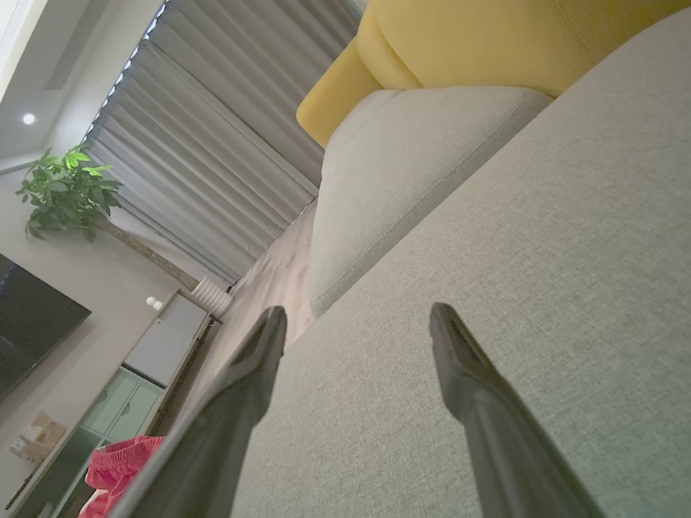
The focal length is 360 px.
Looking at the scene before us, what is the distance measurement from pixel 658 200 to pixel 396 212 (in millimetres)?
444

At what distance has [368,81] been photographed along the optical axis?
2576 mm

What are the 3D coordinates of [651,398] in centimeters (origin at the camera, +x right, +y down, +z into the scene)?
(13.2, 6.0, 14.2)

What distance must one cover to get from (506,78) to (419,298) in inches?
22.70

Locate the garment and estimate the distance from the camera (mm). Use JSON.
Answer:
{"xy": [123, 463], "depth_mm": 418}

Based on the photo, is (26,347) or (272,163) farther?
(272,163)

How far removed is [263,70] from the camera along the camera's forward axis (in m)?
3.353

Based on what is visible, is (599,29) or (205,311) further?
(205,311)

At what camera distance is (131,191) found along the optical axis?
3764 millimetres

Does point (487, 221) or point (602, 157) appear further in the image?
point (487, 221)

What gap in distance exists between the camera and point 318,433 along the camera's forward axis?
0.285 meters

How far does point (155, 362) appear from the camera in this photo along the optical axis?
240.4 cm

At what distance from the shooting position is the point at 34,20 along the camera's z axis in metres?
2.527

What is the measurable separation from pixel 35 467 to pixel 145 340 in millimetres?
909

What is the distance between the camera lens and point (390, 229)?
0.630 meters

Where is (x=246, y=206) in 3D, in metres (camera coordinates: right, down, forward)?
(-1.042, -0.544, 3.826)

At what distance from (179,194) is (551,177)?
4.011 metres

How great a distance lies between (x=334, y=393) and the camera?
30.6 centimetres
